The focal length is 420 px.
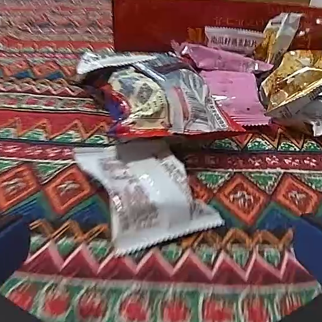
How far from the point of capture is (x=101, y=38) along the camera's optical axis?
0.535 m

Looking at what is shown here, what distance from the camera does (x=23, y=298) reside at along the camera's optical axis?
183 mm

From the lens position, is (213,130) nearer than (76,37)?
Yes

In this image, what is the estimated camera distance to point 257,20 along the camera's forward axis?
463 mm

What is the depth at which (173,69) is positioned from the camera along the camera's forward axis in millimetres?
310

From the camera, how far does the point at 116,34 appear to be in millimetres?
477

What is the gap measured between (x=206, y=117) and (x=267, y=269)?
0.402ft

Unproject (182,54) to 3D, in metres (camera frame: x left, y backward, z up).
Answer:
(-0.020, -0.380, 0.099)

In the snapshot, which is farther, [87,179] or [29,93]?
[29,93]

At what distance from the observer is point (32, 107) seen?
353 mm

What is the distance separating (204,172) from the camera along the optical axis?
28.0 centimetres

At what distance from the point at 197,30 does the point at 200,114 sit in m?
0.221

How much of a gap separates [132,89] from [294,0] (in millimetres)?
495

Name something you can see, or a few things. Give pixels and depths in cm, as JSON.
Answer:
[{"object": "red cardboard box", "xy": [239, 12], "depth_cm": 45.9}, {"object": "white packet", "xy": [147, 199], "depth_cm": 22.9}]

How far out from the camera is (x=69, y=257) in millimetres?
210

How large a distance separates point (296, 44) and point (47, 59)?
0.302m

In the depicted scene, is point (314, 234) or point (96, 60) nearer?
point (314, 234)

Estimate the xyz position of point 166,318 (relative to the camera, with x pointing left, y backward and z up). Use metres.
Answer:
(-0.002, -0.180, -0.071)
